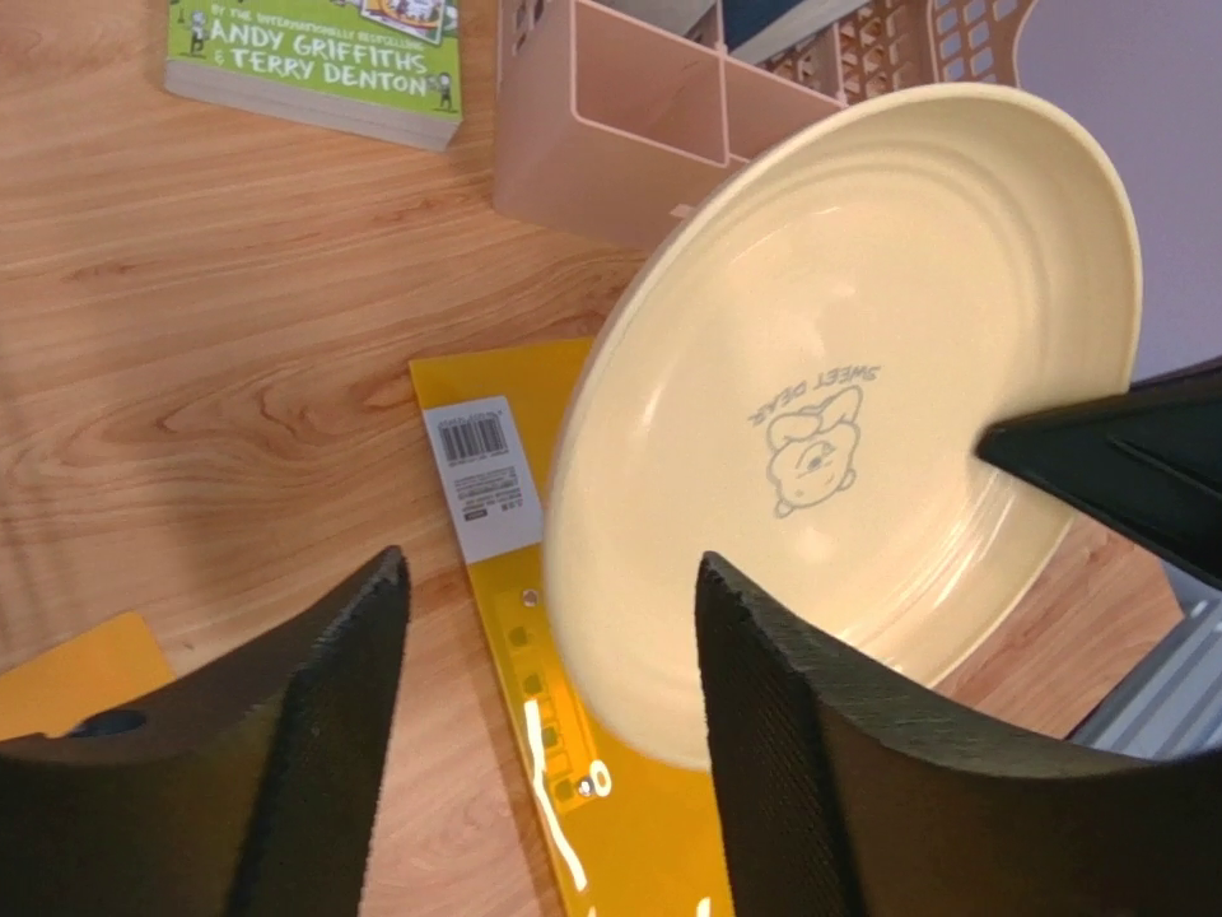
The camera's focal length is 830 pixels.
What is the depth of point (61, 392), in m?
0.319
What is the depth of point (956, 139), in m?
0.192
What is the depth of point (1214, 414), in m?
0.231
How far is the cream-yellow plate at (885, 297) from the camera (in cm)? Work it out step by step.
Actual span ≈ 18.2 cm
Edge pixels: (610, 728), (1068, 117)
Span in the image = √((1068 - 610)² + (728 - 117)²) = 764 px
Depth = focal length × actual span / span in the image = 830 × 18.2 / 764 = 19.8 cm
